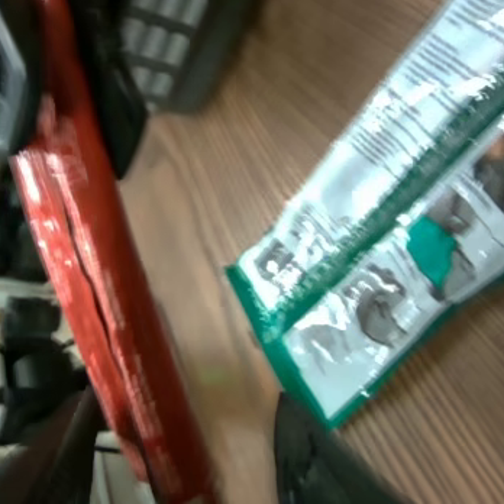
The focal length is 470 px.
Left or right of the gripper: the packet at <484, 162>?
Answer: right
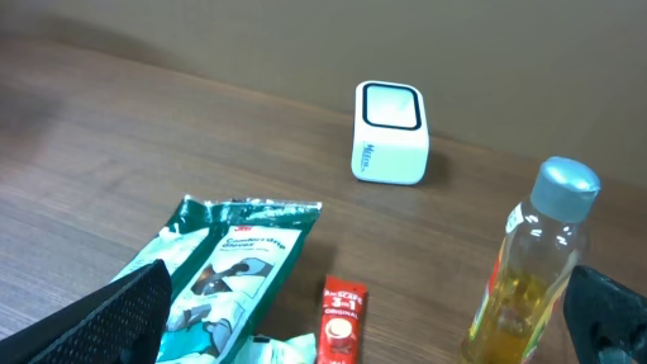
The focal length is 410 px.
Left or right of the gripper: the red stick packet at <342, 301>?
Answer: left
